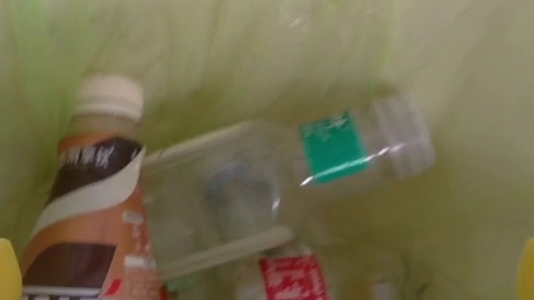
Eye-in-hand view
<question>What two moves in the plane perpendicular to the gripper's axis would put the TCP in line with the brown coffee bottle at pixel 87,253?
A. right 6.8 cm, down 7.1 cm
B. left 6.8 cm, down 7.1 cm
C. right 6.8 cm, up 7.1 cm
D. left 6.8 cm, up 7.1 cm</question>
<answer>B.</answer>
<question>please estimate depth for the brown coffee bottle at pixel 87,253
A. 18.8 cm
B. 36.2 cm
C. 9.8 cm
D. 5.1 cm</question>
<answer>A.</answer>
